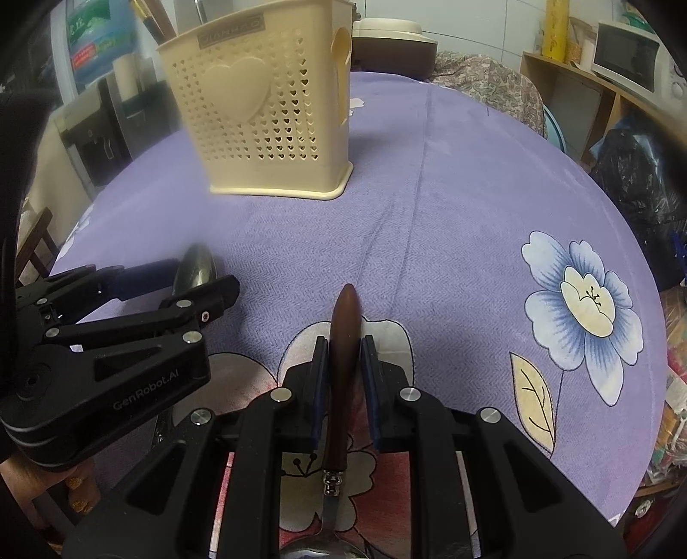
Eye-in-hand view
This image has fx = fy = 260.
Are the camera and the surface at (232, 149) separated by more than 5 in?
yes

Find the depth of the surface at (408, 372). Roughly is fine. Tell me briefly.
5 in from the camera.

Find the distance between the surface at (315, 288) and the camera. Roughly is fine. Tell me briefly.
The surface at (315, 288) sits about 6 in away.

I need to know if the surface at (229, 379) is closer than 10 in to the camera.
yes

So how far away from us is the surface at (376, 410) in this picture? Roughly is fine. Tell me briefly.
Looks like 3 in.

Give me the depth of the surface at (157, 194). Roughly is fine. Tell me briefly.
Looks like 9 in.

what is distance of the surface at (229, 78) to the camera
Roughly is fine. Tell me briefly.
It's about 5 in away.

